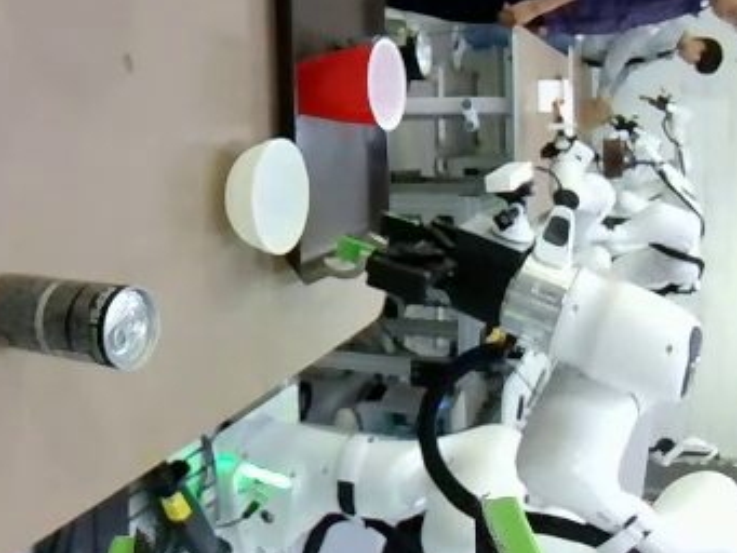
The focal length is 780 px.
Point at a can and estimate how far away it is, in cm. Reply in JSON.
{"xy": [70, 318], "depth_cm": 50.8}
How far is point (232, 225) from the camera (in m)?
0.84
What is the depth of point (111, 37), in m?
0.69
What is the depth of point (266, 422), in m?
1.36
